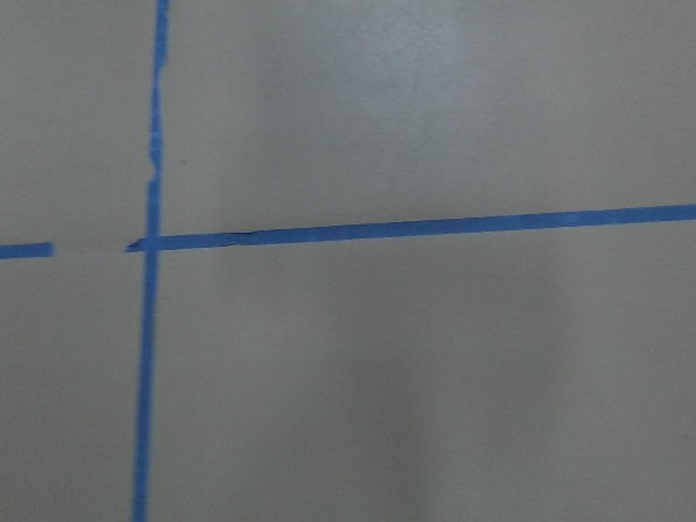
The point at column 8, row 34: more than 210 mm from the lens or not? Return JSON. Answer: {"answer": true}
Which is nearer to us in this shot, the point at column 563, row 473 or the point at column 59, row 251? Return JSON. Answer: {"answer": "point at column 563, row 473"}
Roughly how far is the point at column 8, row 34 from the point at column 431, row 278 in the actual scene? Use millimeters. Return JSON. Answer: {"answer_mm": 370}
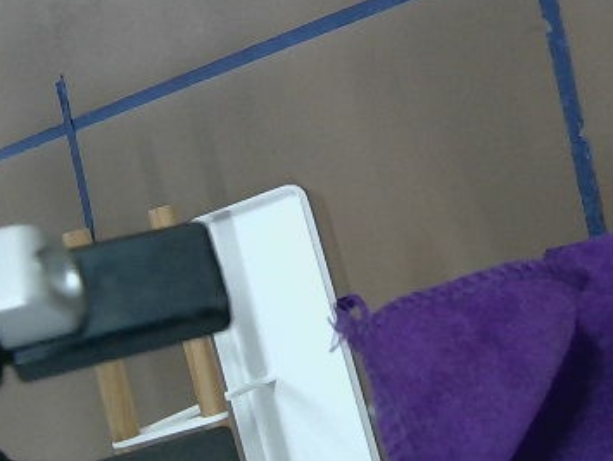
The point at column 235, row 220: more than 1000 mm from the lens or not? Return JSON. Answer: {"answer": false}
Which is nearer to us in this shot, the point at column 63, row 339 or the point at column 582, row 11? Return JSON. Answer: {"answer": "point at column 63, row 339"}
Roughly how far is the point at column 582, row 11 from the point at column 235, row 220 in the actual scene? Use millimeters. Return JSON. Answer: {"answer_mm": 268}
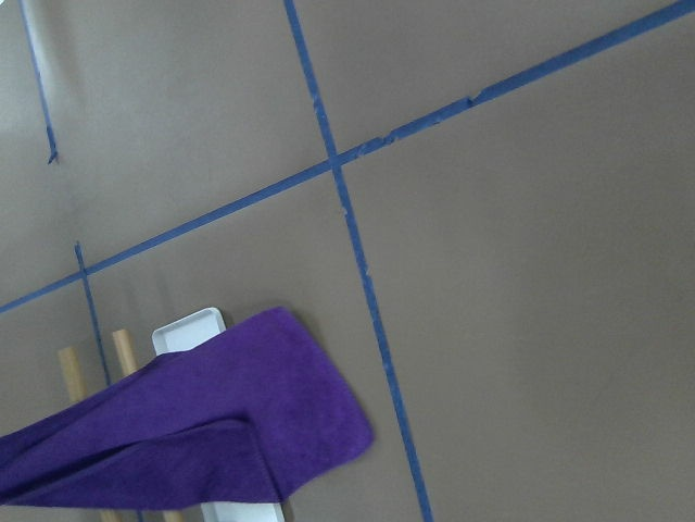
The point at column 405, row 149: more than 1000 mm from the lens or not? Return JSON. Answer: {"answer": false}
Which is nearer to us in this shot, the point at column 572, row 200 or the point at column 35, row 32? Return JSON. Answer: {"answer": "point at column 572, row 200"}
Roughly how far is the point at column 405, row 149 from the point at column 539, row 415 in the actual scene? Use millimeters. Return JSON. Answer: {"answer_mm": 234}
